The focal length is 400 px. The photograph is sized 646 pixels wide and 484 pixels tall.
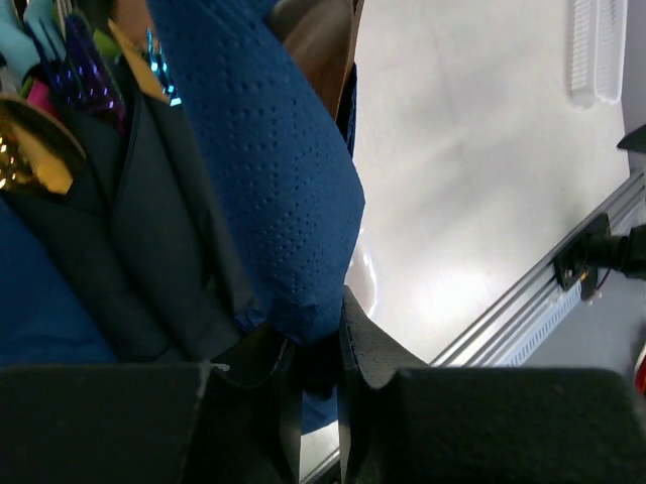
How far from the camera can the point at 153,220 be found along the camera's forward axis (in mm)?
221

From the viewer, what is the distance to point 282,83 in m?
0.06

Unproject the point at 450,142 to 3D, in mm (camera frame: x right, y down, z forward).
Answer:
(161, -135, 505)

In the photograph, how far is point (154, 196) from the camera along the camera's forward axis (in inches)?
8.67

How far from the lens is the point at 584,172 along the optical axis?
70.9cm

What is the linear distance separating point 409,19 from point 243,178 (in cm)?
47.3

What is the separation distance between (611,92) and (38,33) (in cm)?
83.1

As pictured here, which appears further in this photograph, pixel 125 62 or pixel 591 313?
pixel 591 313

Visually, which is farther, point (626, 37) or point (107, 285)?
point (626, 37)

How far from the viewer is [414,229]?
481mm

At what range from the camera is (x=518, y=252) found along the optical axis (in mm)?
609

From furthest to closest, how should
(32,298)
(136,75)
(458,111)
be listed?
1. (458,111)
2. (136,75)
3. (32,298)

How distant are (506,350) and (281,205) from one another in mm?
629

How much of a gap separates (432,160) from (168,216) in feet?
1.17

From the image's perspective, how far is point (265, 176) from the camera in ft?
0.22

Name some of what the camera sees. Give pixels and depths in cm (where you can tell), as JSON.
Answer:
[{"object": "dimpled napkin", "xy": [272, 172], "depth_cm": 6.6}, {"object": "brown utensil", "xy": [324, 45]}]

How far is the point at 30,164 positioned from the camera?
18.5 cm

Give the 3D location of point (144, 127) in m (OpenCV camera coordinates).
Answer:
(-0.099, -0.066, 0.216)
